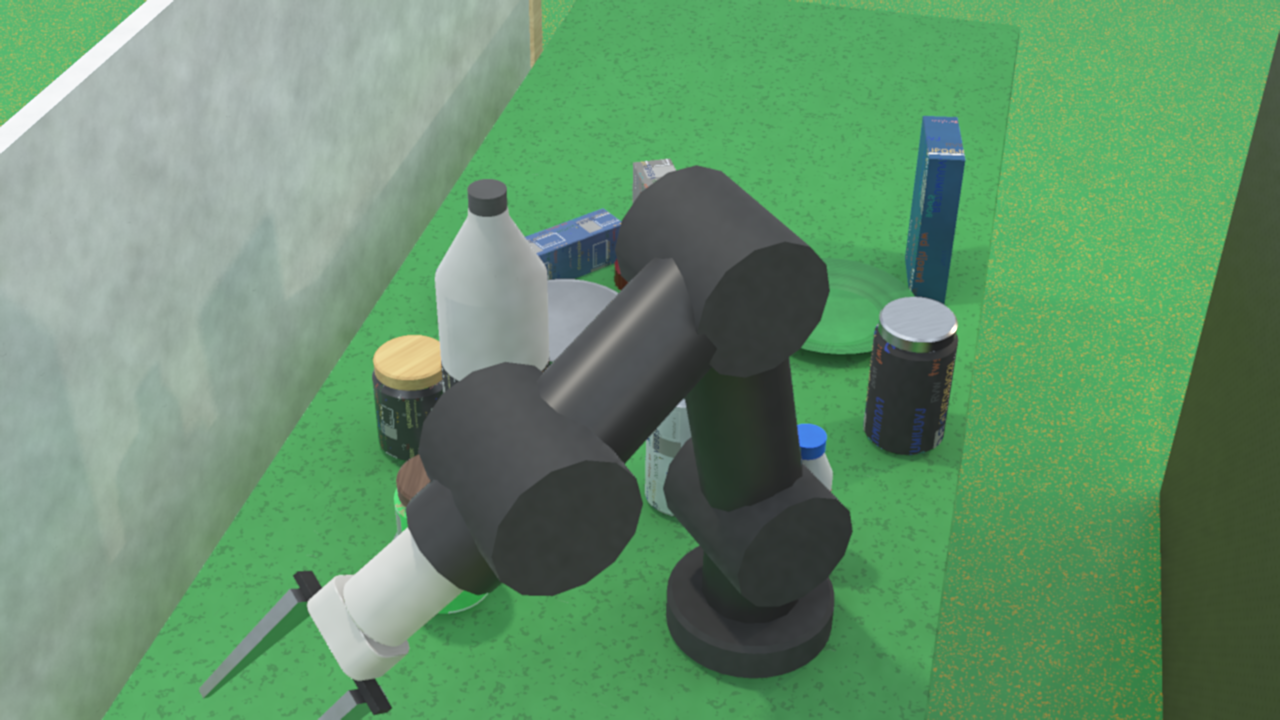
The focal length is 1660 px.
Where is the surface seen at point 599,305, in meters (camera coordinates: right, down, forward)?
(-0.041, -0.055, 1.664)

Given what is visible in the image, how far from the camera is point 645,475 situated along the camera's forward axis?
4.694ft

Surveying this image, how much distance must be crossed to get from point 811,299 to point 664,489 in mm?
254

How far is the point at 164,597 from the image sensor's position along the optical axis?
152.9cm

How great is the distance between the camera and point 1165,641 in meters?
2.34

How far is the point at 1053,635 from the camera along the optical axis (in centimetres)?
238.0

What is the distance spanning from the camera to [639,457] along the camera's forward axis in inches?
58.74

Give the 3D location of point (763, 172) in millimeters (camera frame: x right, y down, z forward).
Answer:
(142, -215, 1906)

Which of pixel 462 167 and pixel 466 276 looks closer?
pixel 466 276

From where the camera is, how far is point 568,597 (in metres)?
1.35

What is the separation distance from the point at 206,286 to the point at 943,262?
2.343 ft

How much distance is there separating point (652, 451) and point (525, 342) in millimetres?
164

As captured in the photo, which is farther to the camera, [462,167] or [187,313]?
[462,167]

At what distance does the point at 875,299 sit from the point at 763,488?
1.775 feet

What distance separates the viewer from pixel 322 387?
1570mm

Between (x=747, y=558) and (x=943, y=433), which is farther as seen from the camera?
(x=943, y=433)

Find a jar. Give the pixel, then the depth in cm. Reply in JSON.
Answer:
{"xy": [405, 391], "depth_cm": 143.5}

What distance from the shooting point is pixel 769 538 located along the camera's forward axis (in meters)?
1.20
